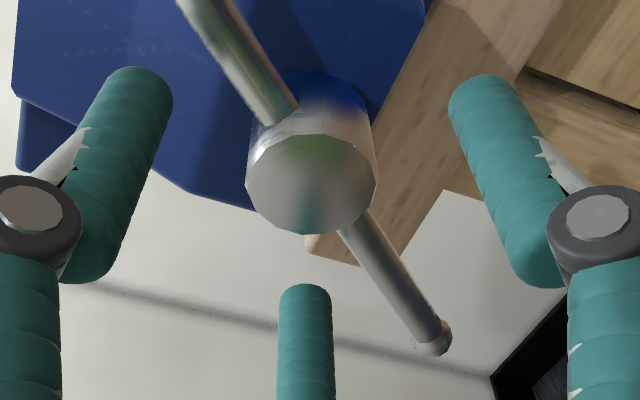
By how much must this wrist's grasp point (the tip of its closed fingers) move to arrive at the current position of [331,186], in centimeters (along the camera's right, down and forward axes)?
(0.5, -0.4, 0.2)

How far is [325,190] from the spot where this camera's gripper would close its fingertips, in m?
0.005

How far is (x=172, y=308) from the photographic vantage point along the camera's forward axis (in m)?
1.254

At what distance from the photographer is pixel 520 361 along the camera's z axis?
4.583 ft

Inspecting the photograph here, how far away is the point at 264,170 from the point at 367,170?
22mm

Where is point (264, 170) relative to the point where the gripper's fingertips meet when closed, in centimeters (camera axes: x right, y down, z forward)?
(-1.0, -0.7, -0.1)

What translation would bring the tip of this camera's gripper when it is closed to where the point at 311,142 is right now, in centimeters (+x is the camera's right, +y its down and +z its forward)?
(0.0, -1.2, -0.4)

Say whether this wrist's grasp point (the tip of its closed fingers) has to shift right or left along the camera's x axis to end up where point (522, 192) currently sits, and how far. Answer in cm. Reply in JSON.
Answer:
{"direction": "right", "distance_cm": 3.3}

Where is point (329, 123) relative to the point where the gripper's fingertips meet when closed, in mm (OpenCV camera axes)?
(4, -17, -2)

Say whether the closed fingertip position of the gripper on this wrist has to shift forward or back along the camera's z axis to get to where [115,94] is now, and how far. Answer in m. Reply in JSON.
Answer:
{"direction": "back", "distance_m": 0.021}

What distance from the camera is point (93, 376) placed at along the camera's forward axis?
1.078m

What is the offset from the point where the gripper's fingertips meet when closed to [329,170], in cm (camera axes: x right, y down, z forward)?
(0.4, -0.7, 0.0)

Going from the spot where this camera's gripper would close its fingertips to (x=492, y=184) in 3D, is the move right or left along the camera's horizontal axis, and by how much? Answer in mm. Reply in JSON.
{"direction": "right", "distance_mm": 30}

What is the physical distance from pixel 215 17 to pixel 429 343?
0.112 metres

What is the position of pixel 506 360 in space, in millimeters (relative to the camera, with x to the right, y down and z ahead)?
(431, 371, 1404)

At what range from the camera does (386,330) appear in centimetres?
133.5

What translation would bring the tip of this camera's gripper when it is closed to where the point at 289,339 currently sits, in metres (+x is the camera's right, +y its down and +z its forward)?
(-0.005, 0.033, 0.015)

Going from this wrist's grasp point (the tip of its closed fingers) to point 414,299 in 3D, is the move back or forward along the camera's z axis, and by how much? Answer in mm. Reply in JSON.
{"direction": "forward", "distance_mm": 38}

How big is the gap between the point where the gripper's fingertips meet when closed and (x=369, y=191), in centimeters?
1.4

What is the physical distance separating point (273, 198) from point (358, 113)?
0.092 feet
